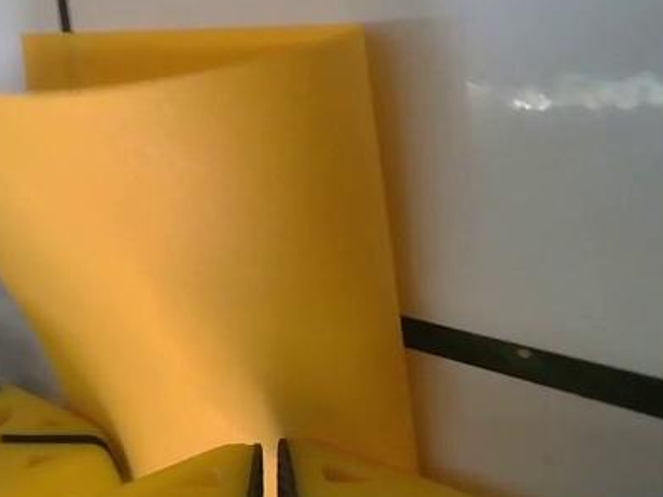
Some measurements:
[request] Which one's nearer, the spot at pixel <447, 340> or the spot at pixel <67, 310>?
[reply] The spot at pixel <447, 340>, by the look of it.
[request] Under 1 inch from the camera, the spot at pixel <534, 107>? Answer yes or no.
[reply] no
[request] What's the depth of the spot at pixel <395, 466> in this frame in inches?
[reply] Maybe 3.3 inches.
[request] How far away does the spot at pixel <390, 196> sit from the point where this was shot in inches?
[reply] It's roughly 3.0 inches from the lens.
